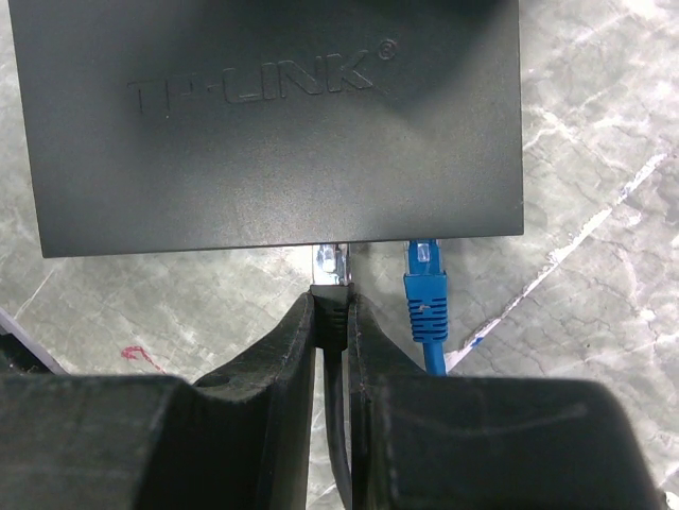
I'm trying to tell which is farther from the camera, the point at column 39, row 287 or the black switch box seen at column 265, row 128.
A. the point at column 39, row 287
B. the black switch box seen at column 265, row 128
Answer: A.
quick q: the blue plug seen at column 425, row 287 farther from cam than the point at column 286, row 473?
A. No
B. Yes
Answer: B.
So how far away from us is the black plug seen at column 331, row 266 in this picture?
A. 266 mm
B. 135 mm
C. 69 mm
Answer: B.
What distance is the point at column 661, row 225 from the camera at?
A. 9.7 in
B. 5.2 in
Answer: B.
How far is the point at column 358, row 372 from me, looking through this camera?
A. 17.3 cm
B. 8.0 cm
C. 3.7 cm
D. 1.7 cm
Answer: B.
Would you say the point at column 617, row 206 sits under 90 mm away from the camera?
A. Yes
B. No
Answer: B.
